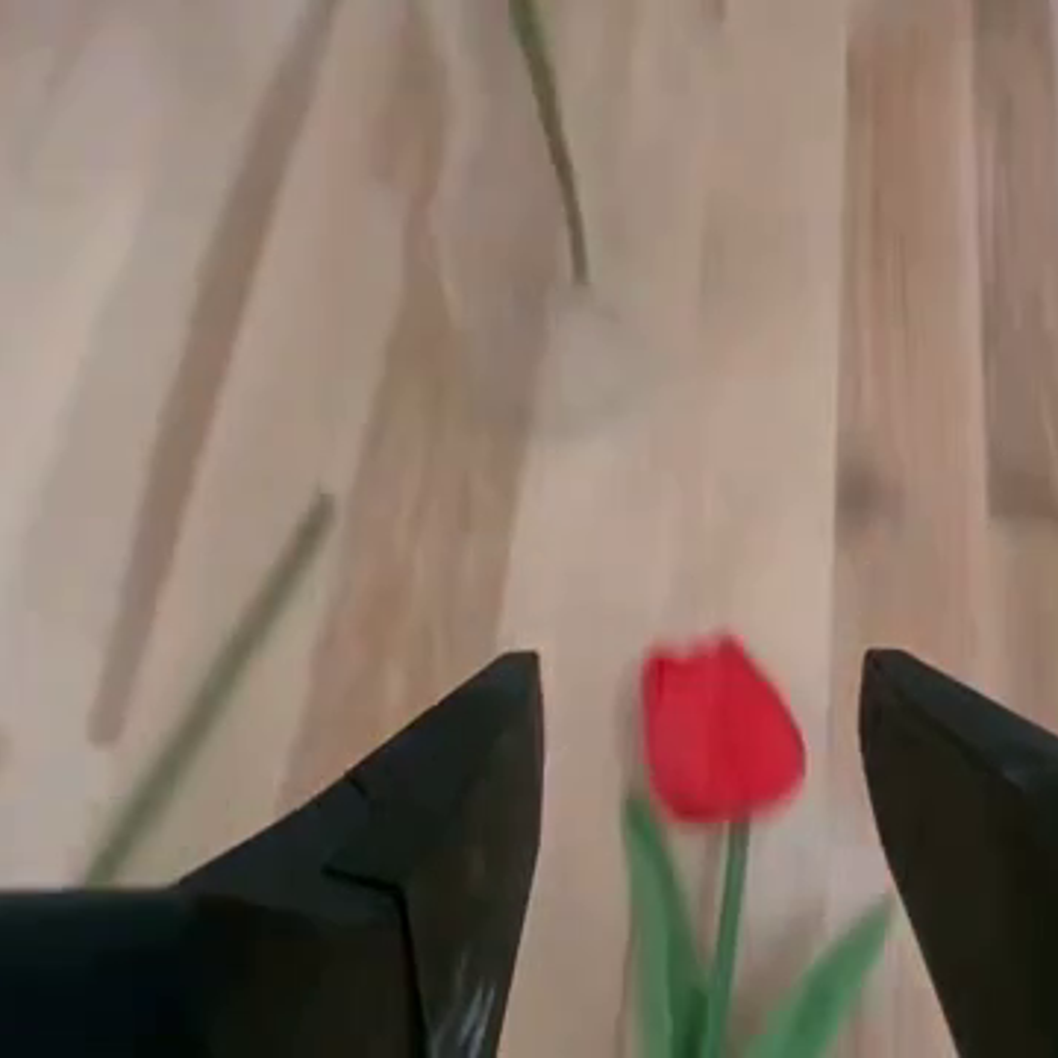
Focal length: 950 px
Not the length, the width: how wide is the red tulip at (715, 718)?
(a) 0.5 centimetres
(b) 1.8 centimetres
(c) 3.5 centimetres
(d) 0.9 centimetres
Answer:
c
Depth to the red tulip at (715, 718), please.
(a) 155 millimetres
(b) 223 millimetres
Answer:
b
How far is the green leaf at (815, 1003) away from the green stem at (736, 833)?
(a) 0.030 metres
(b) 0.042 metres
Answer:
b
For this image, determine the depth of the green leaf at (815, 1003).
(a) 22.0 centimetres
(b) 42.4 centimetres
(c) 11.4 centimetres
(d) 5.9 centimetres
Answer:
a
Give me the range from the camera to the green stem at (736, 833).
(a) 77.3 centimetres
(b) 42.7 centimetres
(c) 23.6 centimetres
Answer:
c
